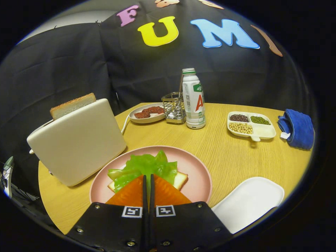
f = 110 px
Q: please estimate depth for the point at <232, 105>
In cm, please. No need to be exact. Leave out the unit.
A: 49
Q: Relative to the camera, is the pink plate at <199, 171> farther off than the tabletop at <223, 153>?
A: no
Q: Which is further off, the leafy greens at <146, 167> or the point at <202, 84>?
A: point at <202, 84>
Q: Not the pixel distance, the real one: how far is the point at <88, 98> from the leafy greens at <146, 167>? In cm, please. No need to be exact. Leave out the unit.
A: 21
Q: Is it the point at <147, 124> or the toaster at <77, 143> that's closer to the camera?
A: toaster at <77, 143>
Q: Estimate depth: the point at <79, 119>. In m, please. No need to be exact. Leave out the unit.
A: 0.17
